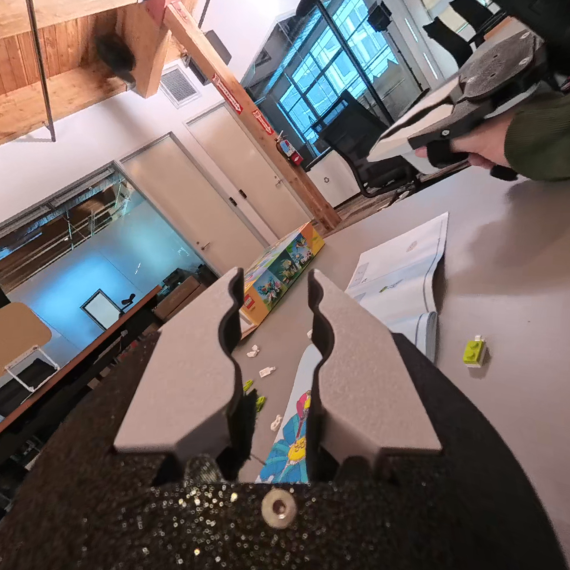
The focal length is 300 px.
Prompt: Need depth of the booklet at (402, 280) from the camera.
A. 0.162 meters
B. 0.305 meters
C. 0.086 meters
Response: B. 0.305 meters

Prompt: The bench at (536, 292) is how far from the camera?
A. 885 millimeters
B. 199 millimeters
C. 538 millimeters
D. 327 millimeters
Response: B. 199 millimeters

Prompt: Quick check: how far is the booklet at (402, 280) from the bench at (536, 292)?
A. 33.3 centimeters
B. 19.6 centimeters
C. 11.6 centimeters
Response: C. 11.6 centimeters

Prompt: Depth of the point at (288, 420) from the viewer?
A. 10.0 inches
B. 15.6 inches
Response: A. 10.0 inches

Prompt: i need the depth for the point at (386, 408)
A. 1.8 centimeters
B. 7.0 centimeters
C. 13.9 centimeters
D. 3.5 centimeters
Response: B. 7.0 centimeters

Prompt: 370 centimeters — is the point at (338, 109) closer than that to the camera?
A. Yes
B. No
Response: A. Yes

